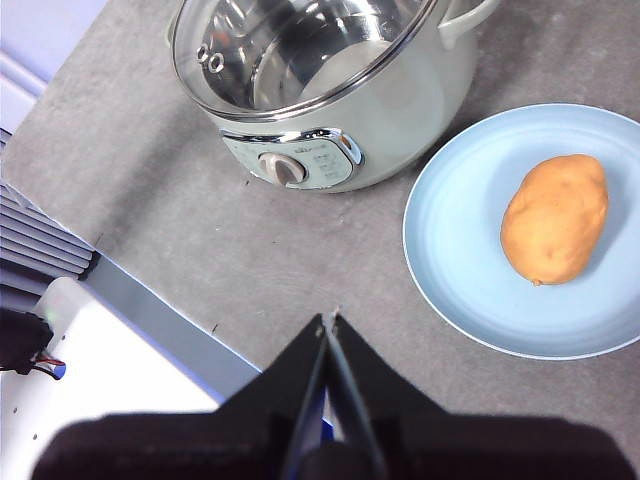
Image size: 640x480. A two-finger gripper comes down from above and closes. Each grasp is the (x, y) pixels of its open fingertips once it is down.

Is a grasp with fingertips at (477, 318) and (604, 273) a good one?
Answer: No

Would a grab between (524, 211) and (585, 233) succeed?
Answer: No

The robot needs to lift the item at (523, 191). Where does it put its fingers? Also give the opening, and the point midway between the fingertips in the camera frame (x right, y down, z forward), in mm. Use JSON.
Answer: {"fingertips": [[497, 202], [617, 244]], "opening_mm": 83, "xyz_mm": [161, -12, 323]}

